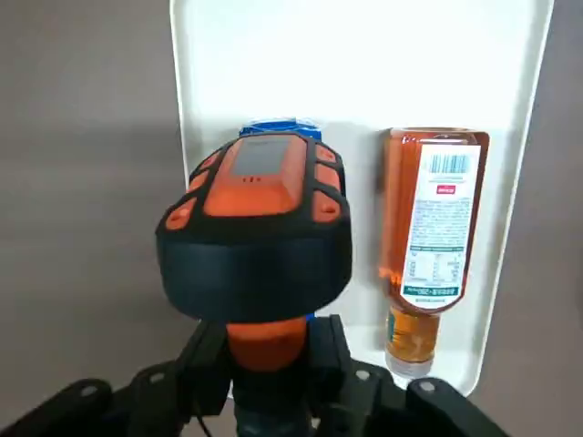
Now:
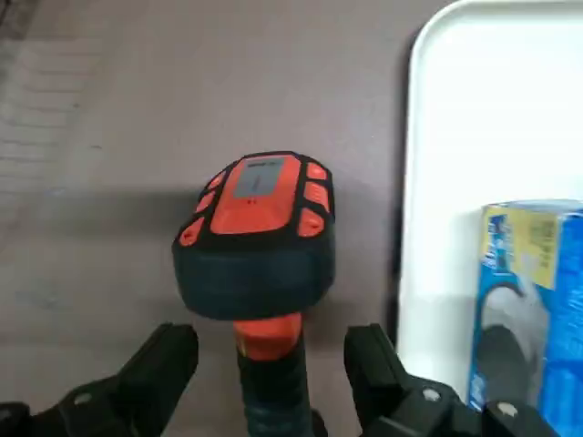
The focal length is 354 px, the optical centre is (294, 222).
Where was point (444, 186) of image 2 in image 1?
[214, 108]
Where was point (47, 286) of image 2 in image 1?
out of view
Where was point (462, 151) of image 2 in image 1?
[224, 81]
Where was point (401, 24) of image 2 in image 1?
out of view
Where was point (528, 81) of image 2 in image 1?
[266, 24]
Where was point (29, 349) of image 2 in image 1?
out of view
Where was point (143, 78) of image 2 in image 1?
out of view
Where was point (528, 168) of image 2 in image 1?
[272, 94]
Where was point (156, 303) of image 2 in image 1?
[24, 203]
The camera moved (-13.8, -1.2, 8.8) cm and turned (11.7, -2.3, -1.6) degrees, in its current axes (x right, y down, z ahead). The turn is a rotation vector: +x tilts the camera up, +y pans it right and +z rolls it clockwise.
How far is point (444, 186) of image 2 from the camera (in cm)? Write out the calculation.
Match in image 1: (214, 108)
Lens distortion: small
Without the rotation = (214, 108) rotated by (-11.7, 2.3, 1.6) degrees = (234, 183)
Disparity in x = 234 - 444 = -210 px
Pixels from centre = 234 - 294 = -60 px
Depth = (focal length × move right - pixels from centre × move ahead) / disparity = (354 × (-13.8) - (-60) × 8.8) / (-210) = (-4885.2 - (-528)) / (-210) = -4357.2 / (-210) = 20.7 cm
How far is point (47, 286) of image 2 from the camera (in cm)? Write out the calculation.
Match in image 1: out of view, so can't triangulate
Depth ≈ 23.5 cm
